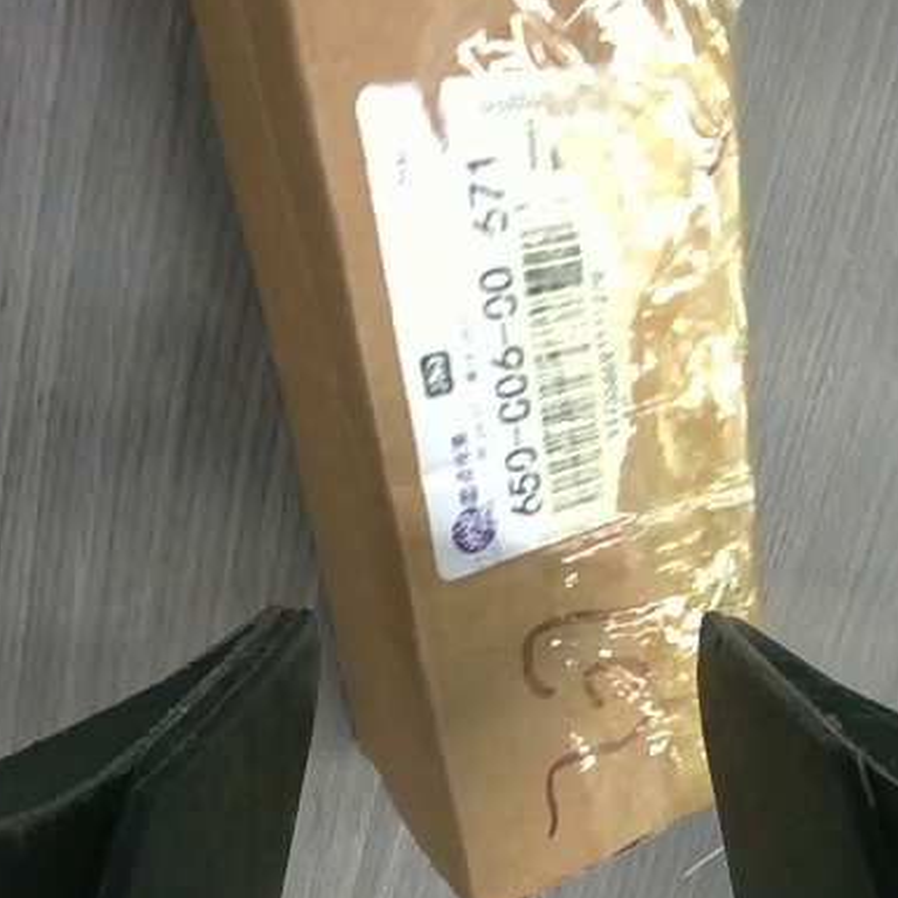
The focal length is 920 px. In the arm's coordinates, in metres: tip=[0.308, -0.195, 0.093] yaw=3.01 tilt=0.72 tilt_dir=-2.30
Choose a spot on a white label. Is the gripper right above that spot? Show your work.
White label: pixel (494, 244)
Going straight down, the gripper lands at: (486, 613)
Gap right in the image ≈ 0.001 m
Gap up in the image ≈ 0.060 m
Image right, in the arm's axes = (cos(yaw), sin(yaw)) = (cos(3.01), sin(3.01)) = (-0.991, 0.131)
Image up, in the arm's axes = (-sin(yaw), cos(yaw)) = (-0.131, -0.991)
Move = gap right × image right + gap up × image up = 0.001 × (-0.991, 0.131) + 0.060 × (-0.131, -0.991) = (-0.009, -0.059) m
Target = tip + move = (0.308, -0.195) + (-0.009, -0.059) = (0.299, -0.254) m
Length of the move = √((-0.009)² + (-0.059)²) = 0.060 m
Lined up (within 0.02 m)? 0.060 ≥ 0.02, so no
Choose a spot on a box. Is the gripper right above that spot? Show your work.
Box: pixel (480, 143)
Going straight down, the gripper lands at: (486, 613)
Gap right in the image ≈ -0.002 m
Gap up in the image ≈ 0.073 m
Image right, in the arm's axes = (cos(yaw), sin(yaw)) = (cos(3.01), sin(3.01)) = (-0.991, 0.131)
Image up, in the arm's axes = (-sin(yaw), cos(yaw)) = (-0.131, -0.991)
Move = gap right × image right + gap up × image up = -0.002 × (-0.991, 0.131) + 0.073 × (-0.131, -0.991) = (-0.008, -0.073) m
Target = tip + move = (0.308, -0.195) + (-0.008, -0.073) = (0.300, -0.268) m
Length of the move = √((-0.008)² + (-0.073)²) = 0.073 m
Lined up (within 0.02 m)? 0.073 ≥ 0.02, so no
